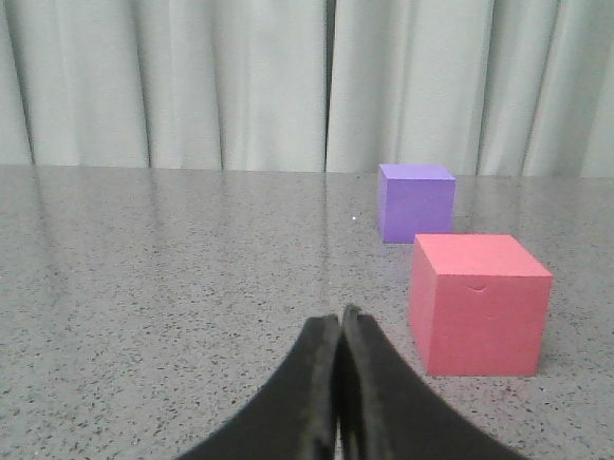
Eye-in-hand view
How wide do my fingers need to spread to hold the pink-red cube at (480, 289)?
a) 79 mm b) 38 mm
a)
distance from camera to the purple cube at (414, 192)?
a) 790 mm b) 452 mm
b)
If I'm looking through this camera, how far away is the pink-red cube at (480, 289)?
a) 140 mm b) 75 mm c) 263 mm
c)
